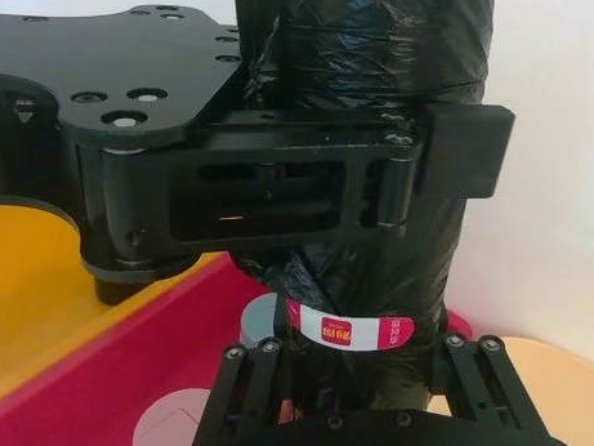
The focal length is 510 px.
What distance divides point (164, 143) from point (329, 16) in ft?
0.13

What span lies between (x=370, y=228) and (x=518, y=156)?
192 millimetres

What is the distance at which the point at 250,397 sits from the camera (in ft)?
0.43

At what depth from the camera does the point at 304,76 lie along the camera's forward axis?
10.4cm

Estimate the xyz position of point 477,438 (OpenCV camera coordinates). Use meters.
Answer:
(0.038, 0.045, 0.106)

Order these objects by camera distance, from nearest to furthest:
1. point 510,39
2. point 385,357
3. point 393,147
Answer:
point 393,147 < point 385,357 < point 510,39

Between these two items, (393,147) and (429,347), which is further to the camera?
(429,347)

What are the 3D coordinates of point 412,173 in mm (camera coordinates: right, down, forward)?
(23, -10, 100)

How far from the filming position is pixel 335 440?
108 mm

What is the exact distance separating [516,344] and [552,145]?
11.4 cm

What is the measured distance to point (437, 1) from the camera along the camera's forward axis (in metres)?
0.09

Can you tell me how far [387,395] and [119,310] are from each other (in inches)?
7.66

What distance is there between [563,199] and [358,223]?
198mm

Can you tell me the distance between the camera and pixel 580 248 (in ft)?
0.86

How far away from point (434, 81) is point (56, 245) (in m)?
0.39

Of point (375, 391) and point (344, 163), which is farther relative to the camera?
point (375, 391)

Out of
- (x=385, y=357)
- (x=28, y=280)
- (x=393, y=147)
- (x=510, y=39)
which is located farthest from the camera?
(x=28, y=280)

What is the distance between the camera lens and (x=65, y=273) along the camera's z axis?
422 millimetres

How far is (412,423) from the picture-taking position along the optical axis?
11.1cm

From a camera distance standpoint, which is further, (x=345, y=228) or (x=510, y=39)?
(x=510, y=39)

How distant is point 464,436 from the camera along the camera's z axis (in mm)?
107

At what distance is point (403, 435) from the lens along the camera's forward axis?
108 millimetres

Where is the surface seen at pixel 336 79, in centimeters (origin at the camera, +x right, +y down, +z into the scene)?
(0.8, -2.9, 10.1)
